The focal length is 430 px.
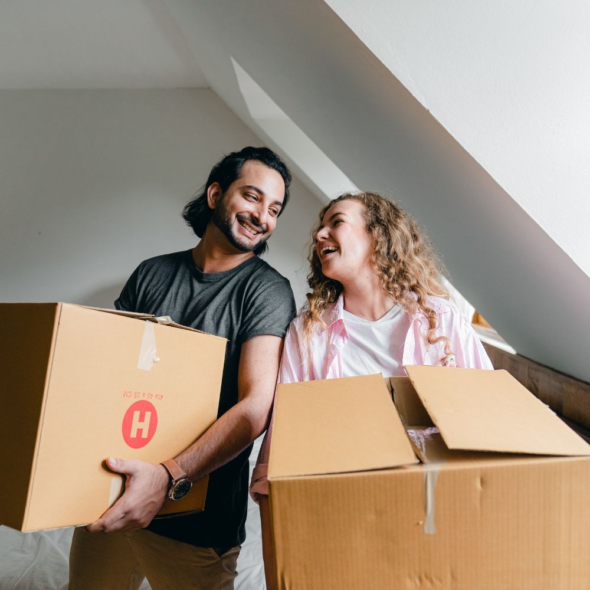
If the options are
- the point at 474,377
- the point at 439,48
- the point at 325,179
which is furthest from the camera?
the point at 325,179

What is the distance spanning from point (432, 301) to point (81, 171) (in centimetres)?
251

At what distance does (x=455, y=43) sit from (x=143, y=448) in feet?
3.22

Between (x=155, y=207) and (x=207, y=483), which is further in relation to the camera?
(x=155, y=207)

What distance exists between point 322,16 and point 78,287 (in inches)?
94.4

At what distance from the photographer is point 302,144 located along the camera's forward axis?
8.50ft

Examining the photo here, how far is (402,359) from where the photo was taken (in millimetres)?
1003

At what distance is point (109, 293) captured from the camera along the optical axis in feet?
9.09

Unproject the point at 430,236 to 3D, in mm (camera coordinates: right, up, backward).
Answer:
(532, 231, -1706)

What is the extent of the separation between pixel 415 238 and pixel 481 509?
0.94 meters

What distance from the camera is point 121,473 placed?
74 cm

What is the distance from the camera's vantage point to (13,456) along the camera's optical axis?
660 millimetres

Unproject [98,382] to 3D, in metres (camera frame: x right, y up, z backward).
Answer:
(-0.32, -0.14, -0.70)

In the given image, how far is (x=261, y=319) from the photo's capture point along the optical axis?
1.05 metres

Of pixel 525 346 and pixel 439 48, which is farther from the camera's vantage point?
pixel 525 346

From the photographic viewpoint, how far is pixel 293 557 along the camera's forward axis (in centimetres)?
49

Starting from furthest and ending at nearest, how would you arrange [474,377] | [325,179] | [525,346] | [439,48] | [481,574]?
[325,179]
[525,346]
[439,48]
[474,377]
[481,574]

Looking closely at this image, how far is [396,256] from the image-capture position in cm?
119

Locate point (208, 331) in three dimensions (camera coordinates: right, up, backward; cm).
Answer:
(-21, -9, -107)

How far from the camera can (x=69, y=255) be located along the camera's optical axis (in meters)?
2.76

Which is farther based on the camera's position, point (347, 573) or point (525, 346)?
point (525, 346)

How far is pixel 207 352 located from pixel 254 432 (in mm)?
212

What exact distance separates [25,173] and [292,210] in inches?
67.2
